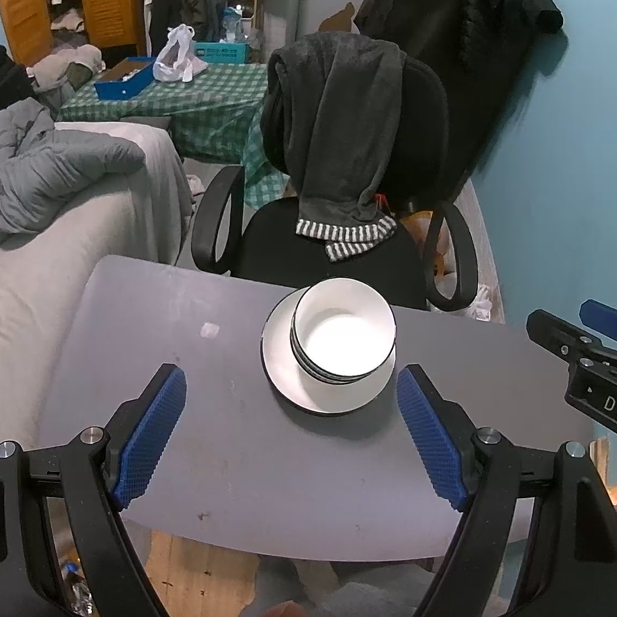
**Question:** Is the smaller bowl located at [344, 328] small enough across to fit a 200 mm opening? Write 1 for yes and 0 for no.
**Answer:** 1

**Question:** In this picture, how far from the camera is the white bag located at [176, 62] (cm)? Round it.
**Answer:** 127 cm

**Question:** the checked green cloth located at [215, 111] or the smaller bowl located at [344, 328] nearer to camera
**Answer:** the smaller bowl

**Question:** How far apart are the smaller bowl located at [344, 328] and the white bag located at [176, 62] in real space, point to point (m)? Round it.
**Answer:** 1.55 m

